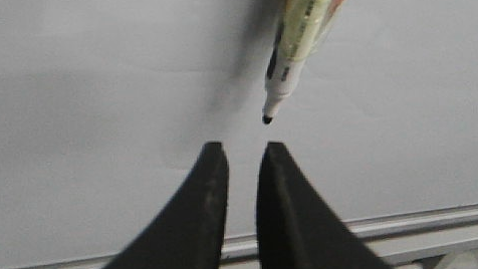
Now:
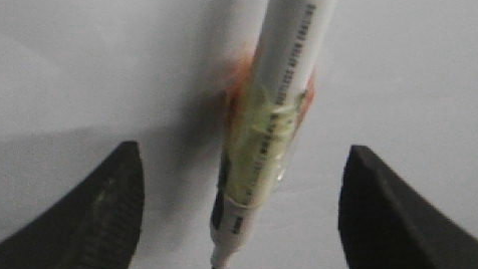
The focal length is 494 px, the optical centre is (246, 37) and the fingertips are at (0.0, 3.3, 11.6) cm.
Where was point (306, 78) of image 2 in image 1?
out of view
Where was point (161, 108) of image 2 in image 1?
out of view
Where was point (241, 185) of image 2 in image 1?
[290, 41]
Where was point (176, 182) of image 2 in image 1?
[243, 49]
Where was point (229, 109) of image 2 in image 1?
out of view
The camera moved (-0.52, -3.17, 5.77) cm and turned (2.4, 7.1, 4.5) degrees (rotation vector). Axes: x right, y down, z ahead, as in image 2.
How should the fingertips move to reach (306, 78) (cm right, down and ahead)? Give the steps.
Same point in image 1: out of view, so can't triangulate
Depth ≈ 12.7 cm
Right of the camera = (x - centre x) × depth / focal length = (306 - 246) × 12.7 / 494 = 1.5 cm
Down from the camera = (y - centre y) × depth / focal length = (78 - 37) × 12.7 / 494 = 1.1 cm
Offset = (right, down, depth) - fingertips = (1.5, 1.1, 12.7) - (0.0, 3.3, 11.6) = (1.5, -2.2, 1.1) cm
Between the fingers? no
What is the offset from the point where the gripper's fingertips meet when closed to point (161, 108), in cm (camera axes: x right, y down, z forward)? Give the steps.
Same point in image 1: out of view, so can't triangulate
Depth ≈ 14.3 cm
Right of the camera = (x - centre x) × depth / focal length = (161 - 246) × 14.3 / 494 = -2.5 cm
Down from the camera = (y - centre y) × depth / focal length = (108 - 37) × 14.3 / 494 = 2.1 cm
Offset = (right, down, depth) - fingertips = (-2.5, 2.1, 14.3) - (0.0, 3.3, 11.6) = (-2.5, -1.2, 2.7) cm
Between the fingers? no
